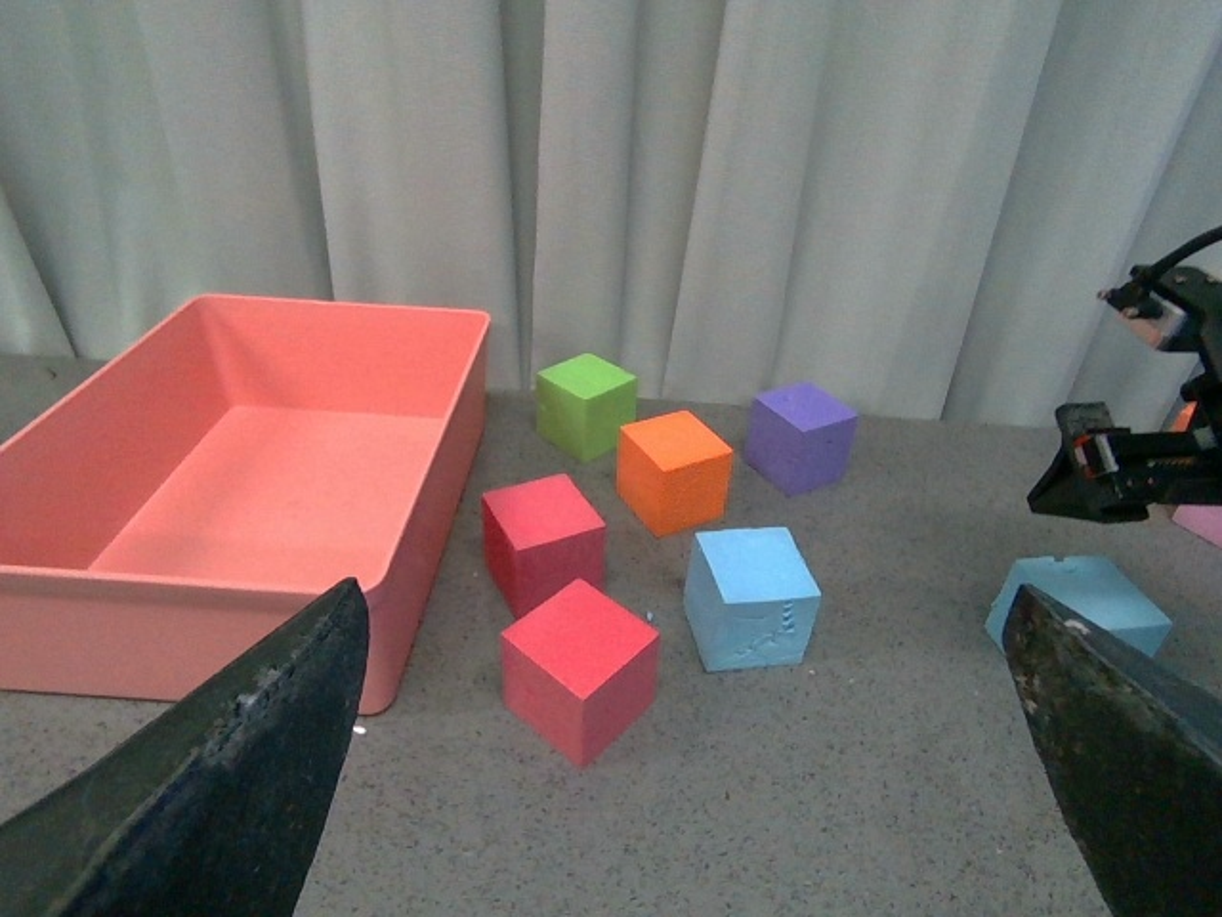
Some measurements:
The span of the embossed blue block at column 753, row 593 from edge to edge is 8.3 centimeters.
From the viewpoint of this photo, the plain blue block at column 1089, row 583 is 43.0 centimeters away.
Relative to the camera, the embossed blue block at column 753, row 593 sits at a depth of 42.5 centimeters.
